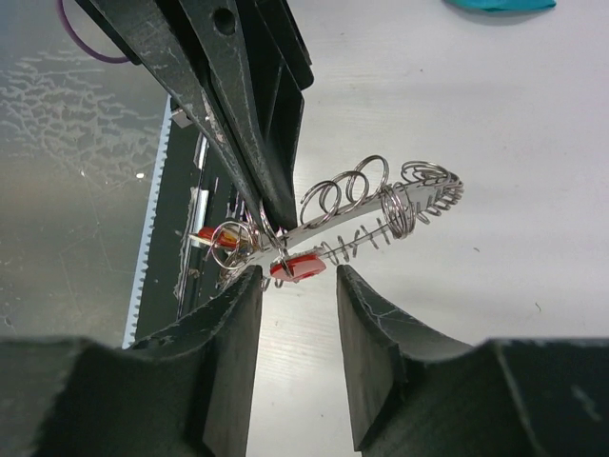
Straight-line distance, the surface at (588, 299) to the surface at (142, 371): 43.3 cm.
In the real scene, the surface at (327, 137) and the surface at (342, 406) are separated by 29.6 cm, point to point.
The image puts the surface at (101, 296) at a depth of 45.6 cm.
